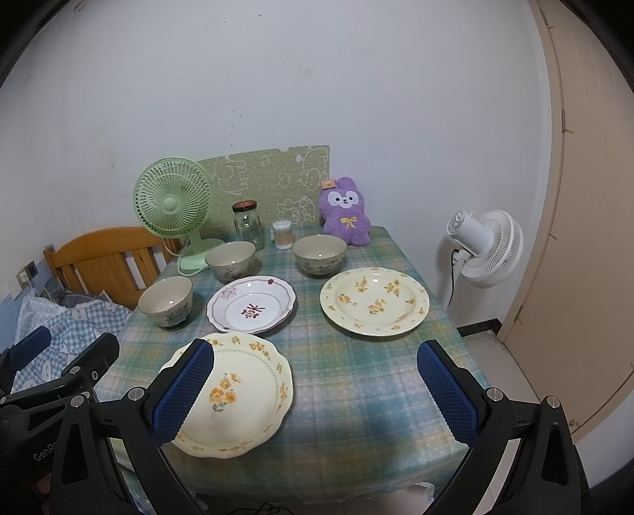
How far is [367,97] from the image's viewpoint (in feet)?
1.958

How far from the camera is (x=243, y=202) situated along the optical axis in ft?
2.192

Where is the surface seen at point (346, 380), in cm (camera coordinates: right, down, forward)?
(4.6, 16.0, 33.4)

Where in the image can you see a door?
(587,198)

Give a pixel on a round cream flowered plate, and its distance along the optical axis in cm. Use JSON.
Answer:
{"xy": [375, 301], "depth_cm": 47.5}

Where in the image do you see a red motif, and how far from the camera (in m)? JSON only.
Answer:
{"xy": [250, 313], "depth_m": 0.464}

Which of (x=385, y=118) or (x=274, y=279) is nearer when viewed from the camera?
(x=274, y=279)

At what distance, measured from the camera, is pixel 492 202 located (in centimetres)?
79.5

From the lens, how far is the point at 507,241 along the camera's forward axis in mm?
589

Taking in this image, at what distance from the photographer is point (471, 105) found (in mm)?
590

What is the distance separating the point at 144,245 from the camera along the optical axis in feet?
2.484

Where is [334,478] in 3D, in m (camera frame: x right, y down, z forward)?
(0.022, 0.241, 0.208)

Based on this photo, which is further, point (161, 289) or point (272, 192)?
point (272, 192)

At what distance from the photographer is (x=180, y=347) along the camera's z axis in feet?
1.291

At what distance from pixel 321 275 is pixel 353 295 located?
11.0cm

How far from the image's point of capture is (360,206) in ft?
2.266

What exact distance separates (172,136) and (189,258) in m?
0.414

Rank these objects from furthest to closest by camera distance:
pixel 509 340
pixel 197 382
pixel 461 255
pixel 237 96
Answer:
1. pixel 509 340
2. pixel 461 255
3. pixel 237 96
4. pixel 197 382

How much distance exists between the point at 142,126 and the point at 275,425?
91.5cm

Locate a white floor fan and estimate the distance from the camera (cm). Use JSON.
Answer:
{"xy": [486, 248], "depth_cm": 66.2}

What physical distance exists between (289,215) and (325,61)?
1.735 ft
